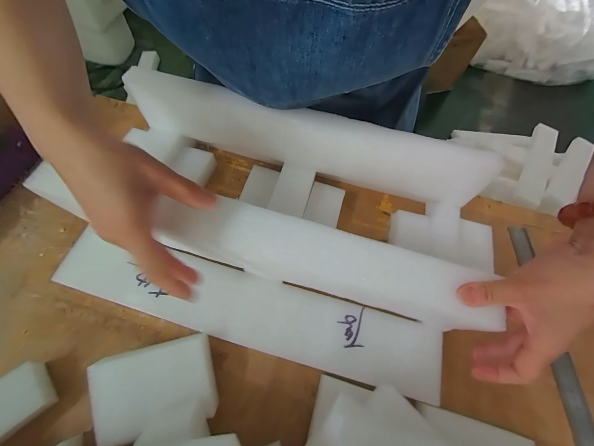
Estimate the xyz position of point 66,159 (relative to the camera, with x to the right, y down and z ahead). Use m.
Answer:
(-0.167, -0.046, 0.185)

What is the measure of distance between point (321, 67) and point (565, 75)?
7.184 feet

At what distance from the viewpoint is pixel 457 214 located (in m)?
0.357

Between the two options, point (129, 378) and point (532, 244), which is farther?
point (532, 244)

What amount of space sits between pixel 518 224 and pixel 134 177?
53.1cm

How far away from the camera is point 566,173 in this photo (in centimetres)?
96.2

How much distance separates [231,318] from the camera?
0.307m

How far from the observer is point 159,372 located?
0.276m

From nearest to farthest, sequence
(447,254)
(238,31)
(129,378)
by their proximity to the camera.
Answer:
(238,31)
(129,378)
(447,254)

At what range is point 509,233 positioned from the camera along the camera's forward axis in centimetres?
40.5

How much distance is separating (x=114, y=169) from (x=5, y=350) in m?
0.310

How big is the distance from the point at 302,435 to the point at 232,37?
0.383 meters

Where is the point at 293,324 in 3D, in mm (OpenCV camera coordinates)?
(-5, 124, 311)

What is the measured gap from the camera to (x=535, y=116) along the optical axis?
4.901 feet

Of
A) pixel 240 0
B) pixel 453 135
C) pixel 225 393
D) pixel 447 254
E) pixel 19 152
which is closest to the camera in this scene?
pixel 240 0

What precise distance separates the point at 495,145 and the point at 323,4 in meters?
1.313

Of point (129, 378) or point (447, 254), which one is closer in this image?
point (129, 378)

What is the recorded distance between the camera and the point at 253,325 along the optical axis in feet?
1.007

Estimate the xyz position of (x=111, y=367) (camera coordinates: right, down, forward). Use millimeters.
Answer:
(-195, 153, 268)

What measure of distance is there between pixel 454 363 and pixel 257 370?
0.250 metres

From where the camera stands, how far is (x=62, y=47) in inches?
8.74

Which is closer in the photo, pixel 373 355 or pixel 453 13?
pixel 453 13

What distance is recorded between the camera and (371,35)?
0.163 metres
